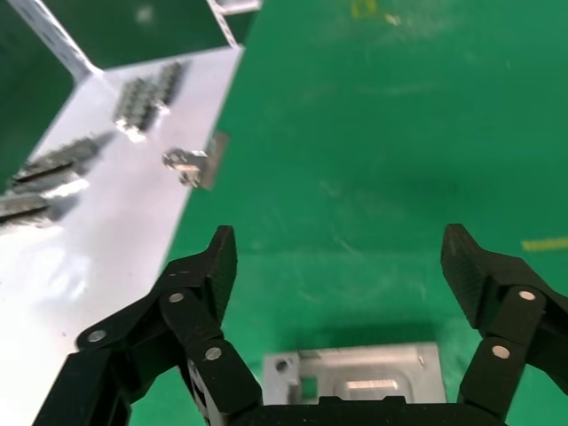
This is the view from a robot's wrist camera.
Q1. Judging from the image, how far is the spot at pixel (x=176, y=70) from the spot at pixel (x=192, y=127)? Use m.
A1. 0.179 m

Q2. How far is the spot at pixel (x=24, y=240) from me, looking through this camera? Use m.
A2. 0.639 m

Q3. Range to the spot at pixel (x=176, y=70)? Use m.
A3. 0.768 m

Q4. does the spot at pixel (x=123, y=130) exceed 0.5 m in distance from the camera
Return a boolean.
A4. True

